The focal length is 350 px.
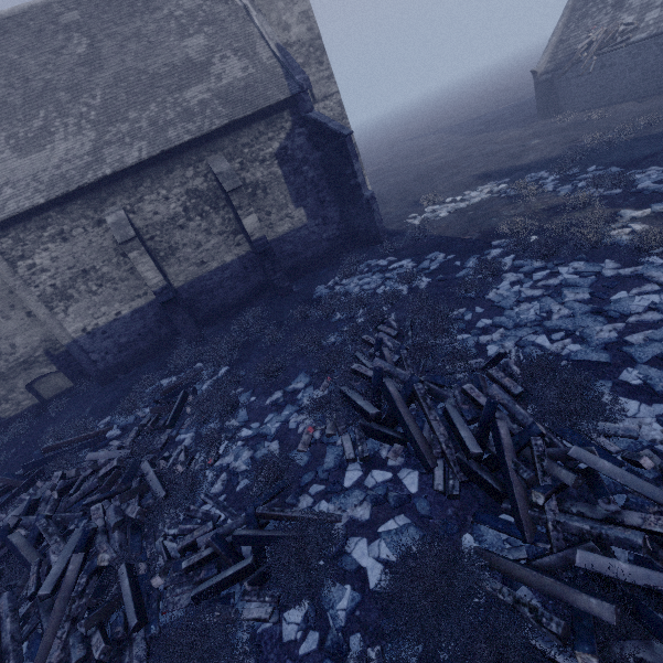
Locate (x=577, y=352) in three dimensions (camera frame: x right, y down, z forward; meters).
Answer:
(4.62, 0.38, 6.66)

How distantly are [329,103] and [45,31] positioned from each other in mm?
11292

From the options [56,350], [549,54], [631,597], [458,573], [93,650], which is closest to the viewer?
[631,597]

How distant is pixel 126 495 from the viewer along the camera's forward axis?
745 cm

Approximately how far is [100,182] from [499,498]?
15.3 meters

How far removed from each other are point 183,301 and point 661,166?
59.9ft

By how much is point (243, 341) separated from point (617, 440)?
11.1 metres

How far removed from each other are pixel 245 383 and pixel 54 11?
52.5 ft

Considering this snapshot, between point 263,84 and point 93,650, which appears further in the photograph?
point 263,84

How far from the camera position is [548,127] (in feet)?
73.7

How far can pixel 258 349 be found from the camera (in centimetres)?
1220

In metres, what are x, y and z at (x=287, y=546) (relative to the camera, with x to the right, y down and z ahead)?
(-0.67, 3.24, 5.40)

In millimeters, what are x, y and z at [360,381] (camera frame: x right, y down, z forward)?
(637, 1101, 7931)

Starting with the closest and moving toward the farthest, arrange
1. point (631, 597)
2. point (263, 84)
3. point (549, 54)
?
point (631, 597) < point (263, 84) < point (549, 54)

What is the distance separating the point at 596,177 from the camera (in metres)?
13.1

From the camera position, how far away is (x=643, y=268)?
786 centimetres

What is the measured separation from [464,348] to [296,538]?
484cm

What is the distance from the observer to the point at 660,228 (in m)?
8.24

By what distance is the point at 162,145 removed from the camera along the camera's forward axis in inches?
498

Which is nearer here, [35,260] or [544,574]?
[544,574]

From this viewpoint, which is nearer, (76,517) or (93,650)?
(93,650)

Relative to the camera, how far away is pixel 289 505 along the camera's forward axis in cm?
643

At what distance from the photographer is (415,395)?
6775 mm
